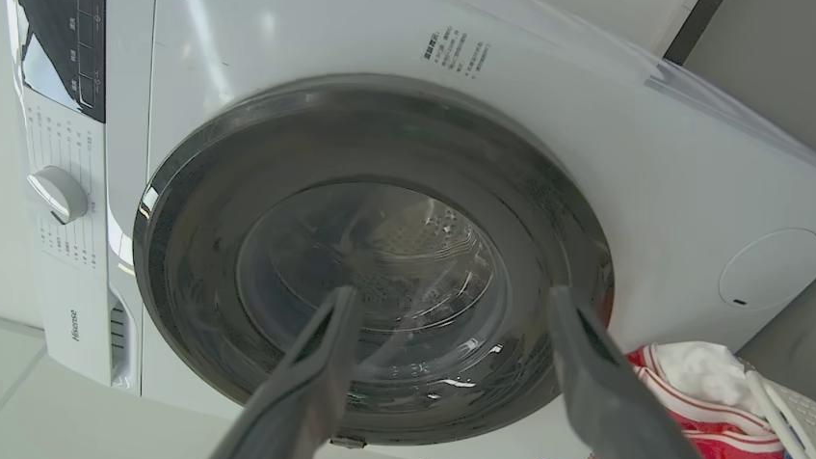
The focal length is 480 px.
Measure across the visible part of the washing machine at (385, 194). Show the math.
Actual span: about 81.7 cm
Endpoints: (19, 109), (798, 291)
Span in pixels = sqrt((798 - 19)^2 + (291 - 109)^2) = 800 px
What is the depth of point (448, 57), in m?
0.376
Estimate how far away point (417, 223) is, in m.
0.517
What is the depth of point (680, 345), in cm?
51.7
